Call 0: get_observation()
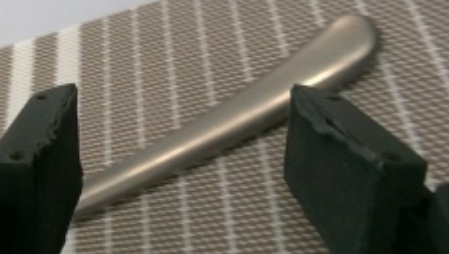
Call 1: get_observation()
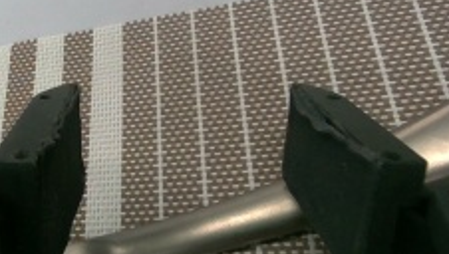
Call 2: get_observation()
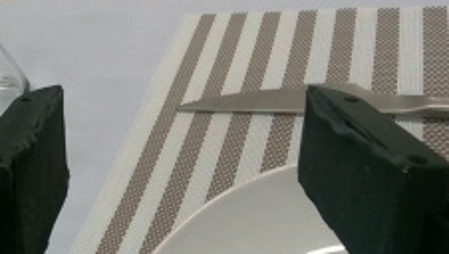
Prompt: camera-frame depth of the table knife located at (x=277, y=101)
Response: I'd say 24.1 cm.

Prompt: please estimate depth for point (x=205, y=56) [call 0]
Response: Its depth is about 14.9 cm.

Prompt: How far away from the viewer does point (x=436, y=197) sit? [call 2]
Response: Maybe 7.7 cm.

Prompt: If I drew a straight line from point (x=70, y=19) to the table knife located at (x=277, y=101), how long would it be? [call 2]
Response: It comes to 21.0 cm.

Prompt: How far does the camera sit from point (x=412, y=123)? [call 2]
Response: About 21.8 cm.

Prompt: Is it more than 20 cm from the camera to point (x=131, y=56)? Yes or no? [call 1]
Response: no

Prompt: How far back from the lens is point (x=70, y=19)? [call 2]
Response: Estimated at 35.1 cm.

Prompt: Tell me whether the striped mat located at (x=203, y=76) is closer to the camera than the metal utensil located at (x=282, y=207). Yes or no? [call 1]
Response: no

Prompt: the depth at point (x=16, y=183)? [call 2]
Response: I'd estimate 6.7 cm.

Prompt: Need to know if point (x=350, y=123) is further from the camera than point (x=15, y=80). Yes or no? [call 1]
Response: no

